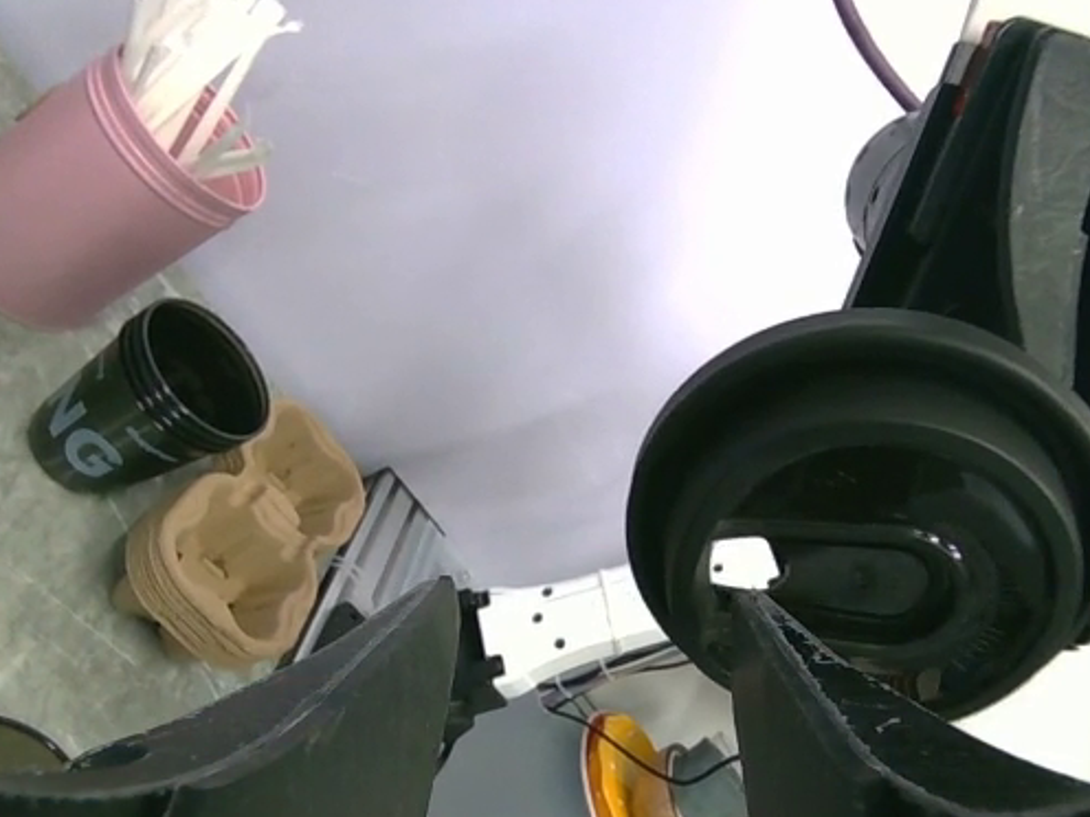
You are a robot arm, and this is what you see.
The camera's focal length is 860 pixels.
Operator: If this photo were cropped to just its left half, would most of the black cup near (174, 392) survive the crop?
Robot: yes
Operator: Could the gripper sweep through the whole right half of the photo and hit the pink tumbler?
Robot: no
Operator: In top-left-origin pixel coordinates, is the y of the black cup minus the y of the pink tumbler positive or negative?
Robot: positive
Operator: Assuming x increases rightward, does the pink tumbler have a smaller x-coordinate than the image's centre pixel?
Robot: yes
